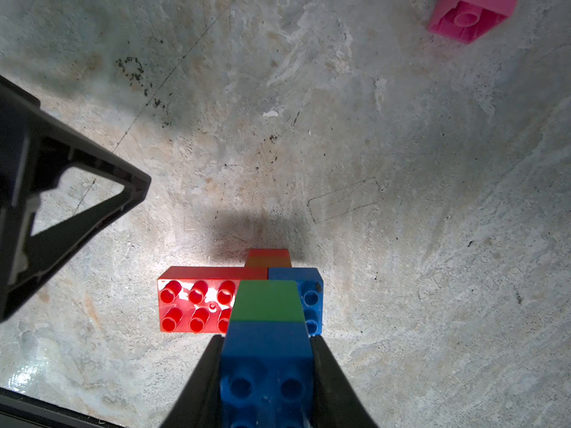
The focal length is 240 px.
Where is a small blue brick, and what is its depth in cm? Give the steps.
Position in the image: (266, 361)
Endpoints: (220, 374), (312, 374)
Apparent size = 312 − 220 = 92 px
Real size ≈ 2.8 cm
Depth = focal length × real size / apparent size = 240 × 2.8 / 92 = 7.3 cm
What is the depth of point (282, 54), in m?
0.174
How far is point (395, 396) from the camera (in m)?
0.211
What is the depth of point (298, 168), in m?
0.184
